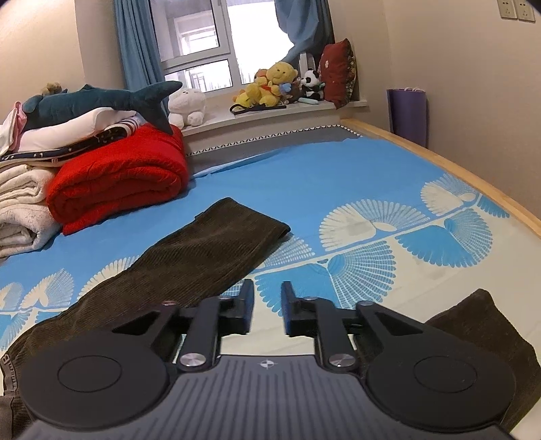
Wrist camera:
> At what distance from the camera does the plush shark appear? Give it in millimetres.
737
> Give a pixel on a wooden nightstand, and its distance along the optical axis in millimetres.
not found
